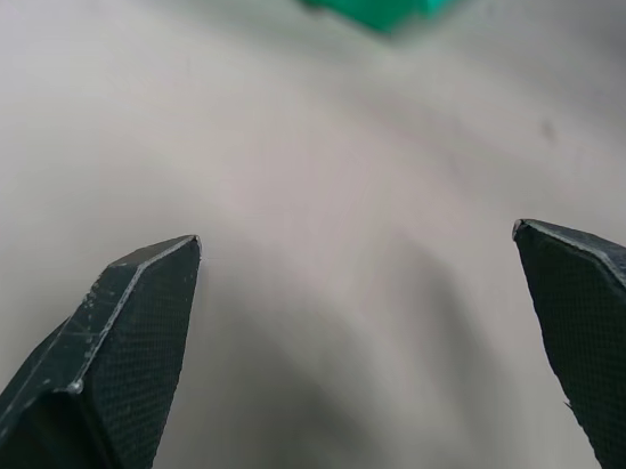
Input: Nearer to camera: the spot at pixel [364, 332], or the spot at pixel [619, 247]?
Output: the spot at pixel [619, 247]
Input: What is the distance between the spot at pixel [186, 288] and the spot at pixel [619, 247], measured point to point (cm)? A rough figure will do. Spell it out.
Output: eight centimetres
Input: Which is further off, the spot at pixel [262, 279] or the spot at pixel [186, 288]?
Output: the spot at pixel [262, 279]
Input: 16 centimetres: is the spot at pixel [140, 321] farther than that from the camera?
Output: nope
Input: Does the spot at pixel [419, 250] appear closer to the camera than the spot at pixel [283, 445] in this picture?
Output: nope
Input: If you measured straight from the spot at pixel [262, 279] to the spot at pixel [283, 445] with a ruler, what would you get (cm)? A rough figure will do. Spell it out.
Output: four centimetres
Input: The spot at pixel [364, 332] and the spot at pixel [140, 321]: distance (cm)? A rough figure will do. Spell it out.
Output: six centimetres
